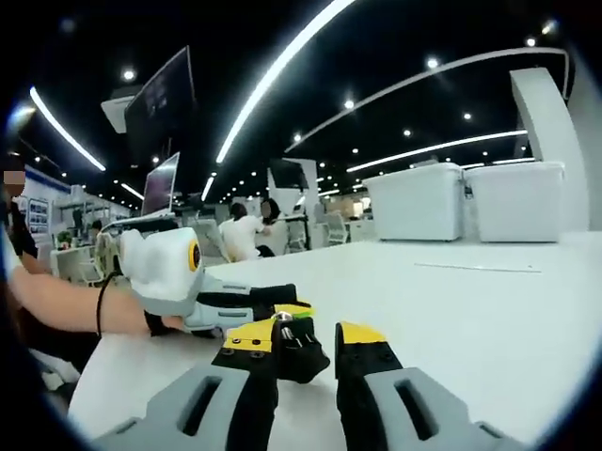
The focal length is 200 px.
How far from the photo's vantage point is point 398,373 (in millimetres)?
51

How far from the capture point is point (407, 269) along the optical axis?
0.37m

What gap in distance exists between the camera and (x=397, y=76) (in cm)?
211.7

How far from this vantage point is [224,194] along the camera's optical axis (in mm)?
5044

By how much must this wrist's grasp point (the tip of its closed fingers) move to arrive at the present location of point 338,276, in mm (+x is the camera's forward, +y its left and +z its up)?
(264, -47, -47)

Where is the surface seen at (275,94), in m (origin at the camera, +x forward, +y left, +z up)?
(2.596, 0.543, 2.088)

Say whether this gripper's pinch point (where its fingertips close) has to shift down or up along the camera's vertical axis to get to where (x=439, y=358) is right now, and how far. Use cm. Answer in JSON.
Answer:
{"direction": "down", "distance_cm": 5.3}

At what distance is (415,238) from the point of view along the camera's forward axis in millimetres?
697

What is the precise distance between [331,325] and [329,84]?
3.23m

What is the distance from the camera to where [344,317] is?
0.721ft

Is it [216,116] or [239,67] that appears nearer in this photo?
[239,67]

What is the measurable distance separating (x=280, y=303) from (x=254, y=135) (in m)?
4.17

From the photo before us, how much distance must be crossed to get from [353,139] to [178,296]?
16.067ft

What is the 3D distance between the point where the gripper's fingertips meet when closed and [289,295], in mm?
79

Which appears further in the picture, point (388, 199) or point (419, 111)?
point (419, 111)

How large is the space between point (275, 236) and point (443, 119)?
4.16m

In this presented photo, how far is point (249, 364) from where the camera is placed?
61mm

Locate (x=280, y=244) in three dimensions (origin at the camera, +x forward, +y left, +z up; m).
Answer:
(2.396, 0.350, -0.223)

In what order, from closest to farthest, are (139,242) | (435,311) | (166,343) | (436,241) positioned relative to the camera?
(139,242) → (166,343) → (435,311) → (436,241)

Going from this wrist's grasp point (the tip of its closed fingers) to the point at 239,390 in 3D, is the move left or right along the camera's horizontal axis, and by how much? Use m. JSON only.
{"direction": "left", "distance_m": 0.034}

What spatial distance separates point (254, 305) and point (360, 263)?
0.35 metres

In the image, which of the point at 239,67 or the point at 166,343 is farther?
the point at 239,67

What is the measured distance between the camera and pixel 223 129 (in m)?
3.10

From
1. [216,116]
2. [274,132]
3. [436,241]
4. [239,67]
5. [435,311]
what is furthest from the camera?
[274,132]

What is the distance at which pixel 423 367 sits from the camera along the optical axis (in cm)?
10.6

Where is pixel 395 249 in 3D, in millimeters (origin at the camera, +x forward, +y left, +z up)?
(600, -279, -75)

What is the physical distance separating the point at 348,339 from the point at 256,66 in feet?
9.29
